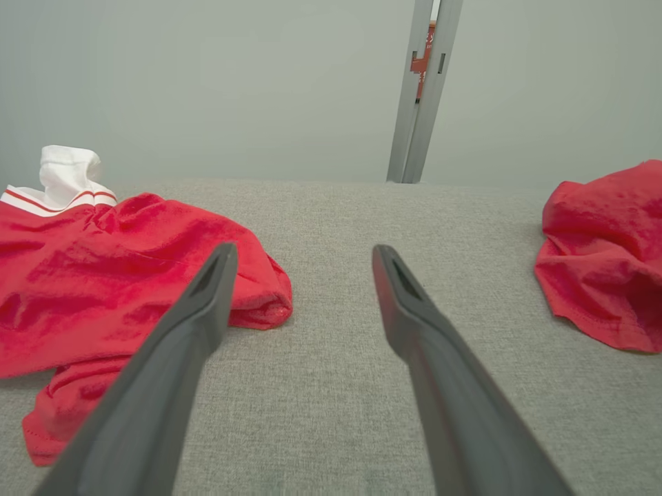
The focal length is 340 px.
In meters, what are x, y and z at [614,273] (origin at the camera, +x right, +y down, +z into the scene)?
(0.193, 0.018, 0.246)

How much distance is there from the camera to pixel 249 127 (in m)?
0.674

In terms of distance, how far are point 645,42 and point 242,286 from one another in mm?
851

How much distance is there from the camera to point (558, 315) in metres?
0.252

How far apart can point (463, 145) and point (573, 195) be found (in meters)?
0.451

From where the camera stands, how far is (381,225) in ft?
1.128

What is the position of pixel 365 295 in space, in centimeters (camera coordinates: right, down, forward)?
(2.6, 3.6, 26.1)

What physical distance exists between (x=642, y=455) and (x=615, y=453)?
0.050 ft

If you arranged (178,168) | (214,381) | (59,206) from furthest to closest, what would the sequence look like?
(178,168) > (59,206) > (214,381)

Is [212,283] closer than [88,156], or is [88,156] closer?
[212,283]

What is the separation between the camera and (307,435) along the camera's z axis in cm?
18.0

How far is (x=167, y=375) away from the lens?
6.3cm

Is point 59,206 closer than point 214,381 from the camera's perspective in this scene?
No

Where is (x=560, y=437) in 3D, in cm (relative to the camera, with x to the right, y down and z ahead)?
(12.3, 10.2, 19.3)

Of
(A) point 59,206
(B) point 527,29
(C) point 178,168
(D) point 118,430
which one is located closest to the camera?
(D) point 118,430

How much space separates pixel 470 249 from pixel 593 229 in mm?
95

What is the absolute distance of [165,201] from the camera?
24.9cm

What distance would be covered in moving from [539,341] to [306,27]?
23.50 inches

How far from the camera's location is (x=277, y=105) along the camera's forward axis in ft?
2.140

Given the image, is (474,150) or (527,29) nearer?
(527,29)

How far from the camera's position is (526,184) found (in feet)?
2.559

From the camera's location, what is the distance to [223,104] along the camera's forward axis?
25.34 inches

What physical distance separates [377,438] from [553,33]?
2.439ft
